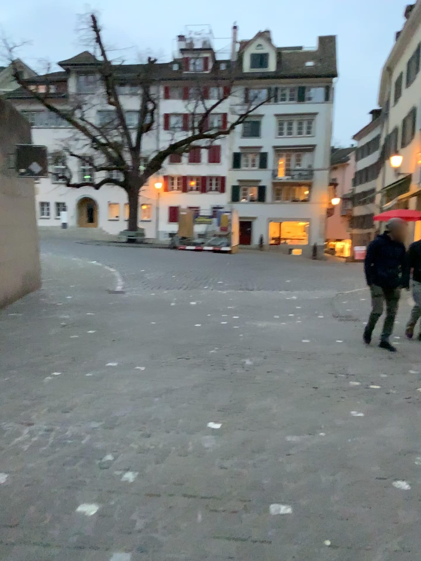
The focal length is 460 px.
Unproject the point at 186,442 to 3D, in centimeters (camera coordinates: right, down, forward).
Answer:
(-15, 110, 302)

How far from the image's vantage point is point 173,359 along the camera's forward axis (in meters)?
4.86

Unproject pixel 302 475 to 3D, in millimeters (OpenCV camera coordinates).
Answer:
(537, 1163, 2676)

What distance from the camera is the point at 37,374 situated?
415 centimetres

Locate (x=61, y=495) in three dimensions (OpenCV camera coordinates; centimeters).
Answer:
(-75, 112, 234)

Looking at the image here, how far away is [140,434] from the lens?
10.2 ft

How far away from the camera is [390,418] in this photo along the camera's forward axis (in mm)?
3639

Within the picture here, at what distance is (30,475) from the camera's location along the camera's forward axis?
2504 mm

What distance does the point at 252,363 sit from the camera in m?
4.87

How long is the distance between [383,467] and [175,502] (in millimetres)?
1349

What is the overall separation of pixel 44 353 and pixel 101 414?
1668 mm

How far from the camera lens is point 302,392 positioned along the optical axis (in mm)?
4121

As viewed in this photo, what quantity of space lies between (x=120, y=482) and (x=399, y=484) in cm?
158

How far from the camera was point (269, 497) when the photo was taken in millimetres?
2438

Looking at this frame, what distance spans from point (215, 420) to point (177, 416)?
0.92 feet

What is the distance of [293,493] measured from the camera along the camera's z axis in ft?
8.16
